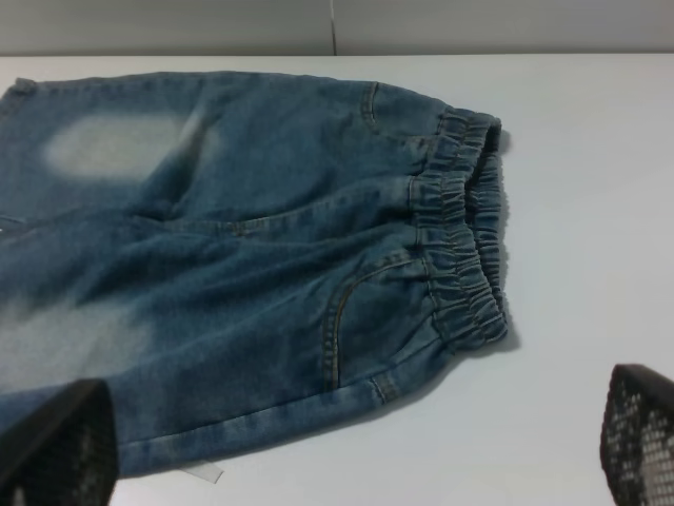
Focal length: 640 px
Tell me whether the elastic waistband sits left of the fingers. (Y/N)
N

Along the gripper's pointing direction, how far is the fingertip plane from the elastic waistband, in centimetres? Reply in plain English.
Approx. 32.9 cm.

